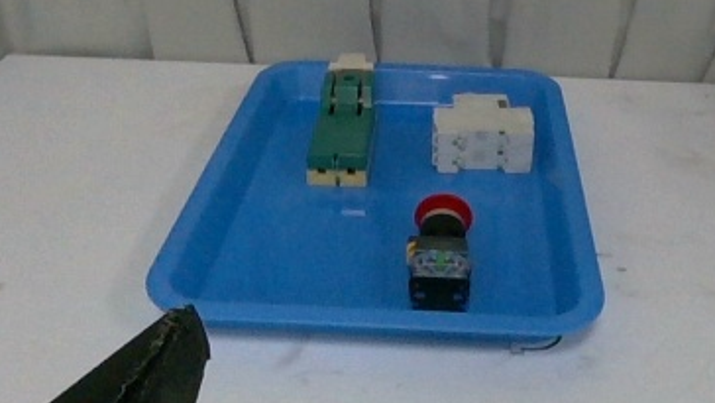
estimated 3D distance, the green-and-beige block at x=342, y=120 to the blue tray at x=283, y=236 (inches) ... 4.5
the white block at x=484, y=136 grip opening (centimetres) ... 7.5
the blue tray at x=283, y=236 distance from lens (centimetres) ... 53.5
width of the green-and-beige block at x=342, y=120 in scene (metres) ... 0.045
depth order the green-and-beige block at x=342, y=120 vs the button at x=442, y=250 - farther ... green-and-beige block
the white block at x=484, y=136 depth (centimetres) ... 59.2
